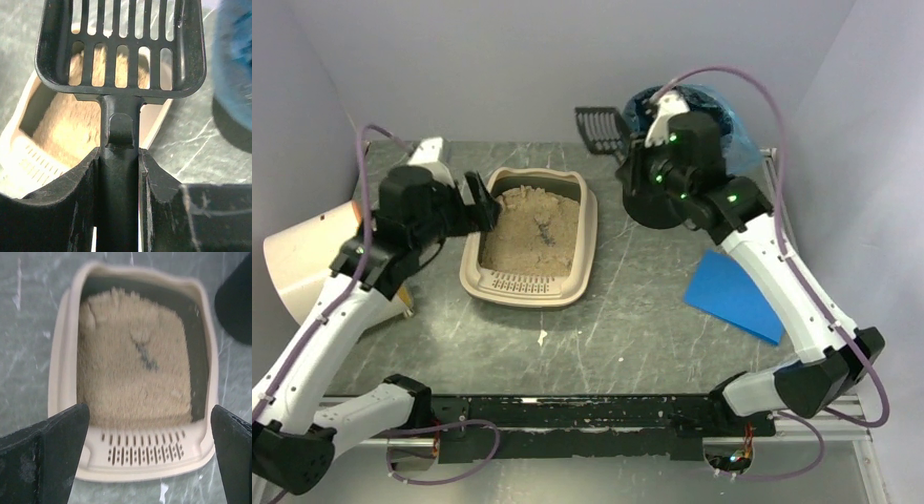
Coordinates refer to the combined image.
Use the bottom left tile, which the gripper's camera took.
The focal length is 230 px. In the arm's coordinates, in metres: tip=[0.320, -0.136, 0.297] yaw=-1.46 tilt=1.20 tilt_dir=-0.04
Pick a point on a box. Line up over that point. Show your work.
Box: at (144, 454)
Where the gripper would land: (102, 428)
Gap right in the picture: about 0.064 m
Gap up in the picture: about -0.037 m
Picture right, in the arm's axes = (cos(yaw), sin(yaw)) = (cos(-1.46), sin(-1.46)) = (0.111, -0.994)
Picture up, in the arm's axes = (-sin(yaw), cos(yaw)) = (0.994, 0.111)
Move = gap right * picture right + gap up * picture up = 0.064 * (0.111, -0.994) + (-0.037) * (0.994, 0.111) = (-0.030, -0.068) m
Target = tip + move = (0.320, -0.136) + (-0.030, -0.068) = (0.290, -0.204) m
Distance to move = sqrt((-0.030)^2 + (-0.068)^2) = 0.074 m
Lined up already (within 0.02 m)? 0.074 >= 0.02, so no
